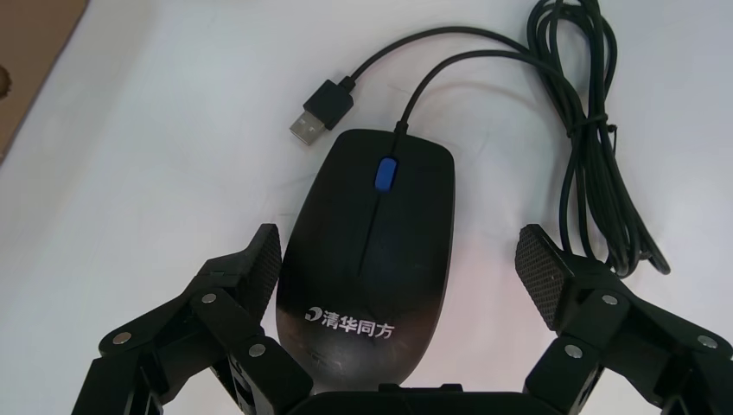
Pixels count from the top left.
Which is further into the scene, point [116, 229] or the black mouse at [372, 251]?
point [116, 229]

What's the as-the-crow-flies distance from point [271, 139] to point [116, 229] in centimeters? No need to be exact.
9

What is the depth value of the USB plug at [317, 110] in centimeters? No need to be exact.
17

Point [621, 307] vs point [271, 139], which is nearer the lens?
point [621, 307]

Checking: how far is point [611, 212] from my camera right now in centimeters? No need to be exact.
16

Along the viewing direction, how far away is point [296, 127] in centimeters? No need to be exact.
18

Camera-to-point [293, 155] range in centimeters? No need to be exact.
18

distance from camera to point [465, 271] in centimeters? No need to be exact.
17

